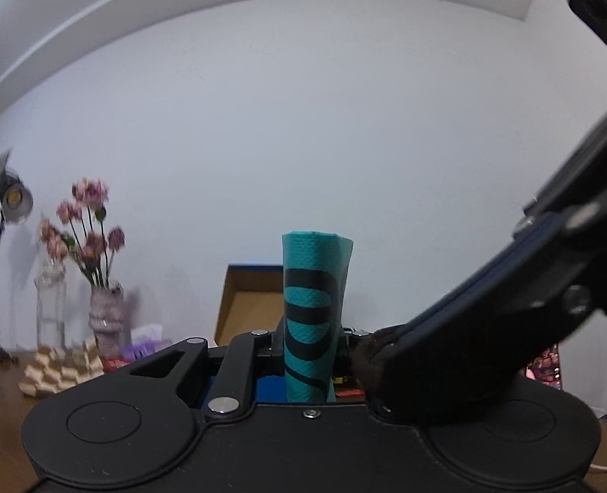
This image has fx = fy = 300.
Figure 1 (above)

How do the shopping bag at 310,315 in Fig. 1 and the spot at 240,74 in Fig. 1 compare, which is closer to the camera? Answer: the shopping bag at 310,315 in Fig. 1
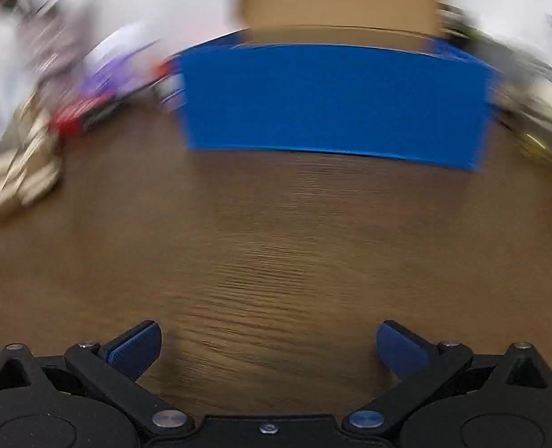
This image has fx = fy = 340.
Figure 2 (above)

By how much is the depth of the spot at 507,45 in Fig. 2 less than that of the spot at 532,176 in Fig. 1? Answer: 0.336 m
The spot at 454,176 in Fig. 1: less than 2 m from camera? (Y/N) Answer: Y
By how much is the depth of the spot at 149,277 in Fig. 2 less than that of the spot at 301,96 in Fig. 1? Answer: 0.732 m
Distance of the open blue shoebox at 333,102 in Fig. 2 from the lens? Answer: 0.280 m
